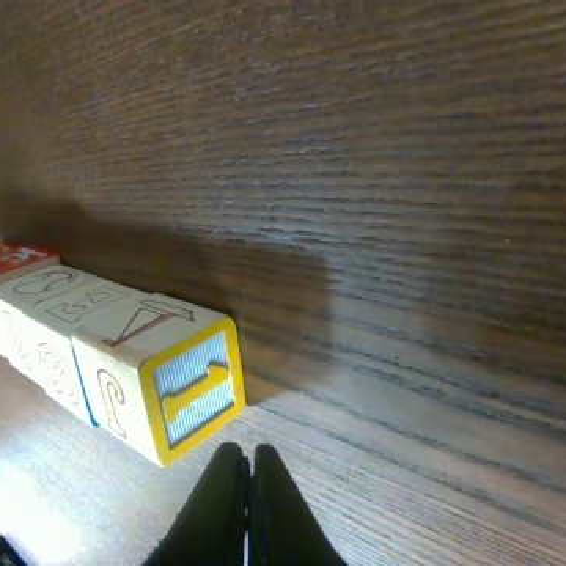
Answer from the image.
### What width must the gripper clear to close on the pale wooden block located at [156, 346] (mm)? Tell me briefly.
Somewhere near 41 mm.

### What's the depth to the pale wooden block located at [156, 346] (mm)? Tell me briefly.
It's roughly 122 mm from the lens.

